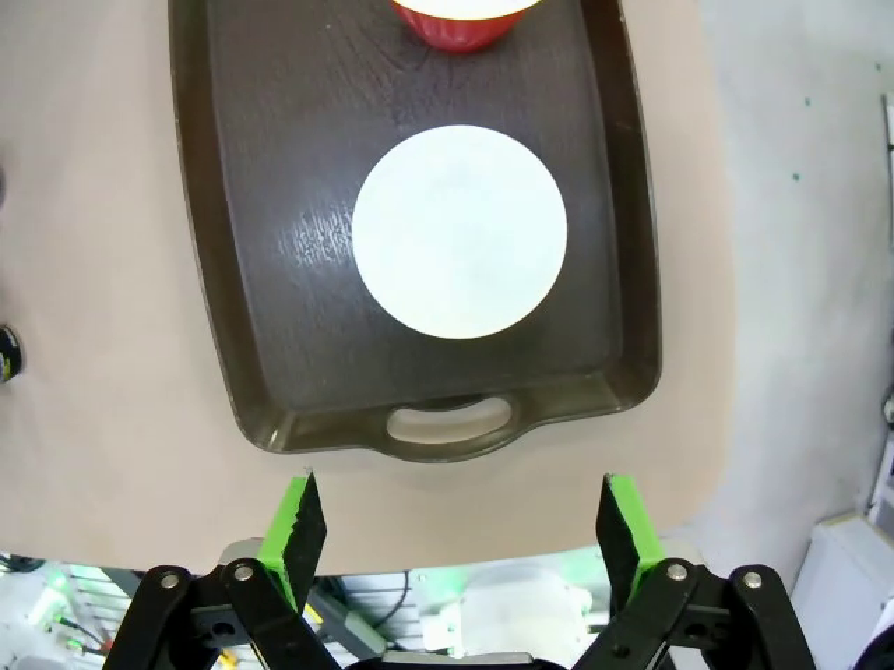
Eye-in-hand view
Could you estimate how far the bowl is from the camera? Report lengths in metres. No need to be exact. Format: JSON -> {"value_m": 0.26}
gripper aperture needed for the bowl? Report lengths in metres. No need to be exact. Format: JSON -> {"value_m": 0.11}
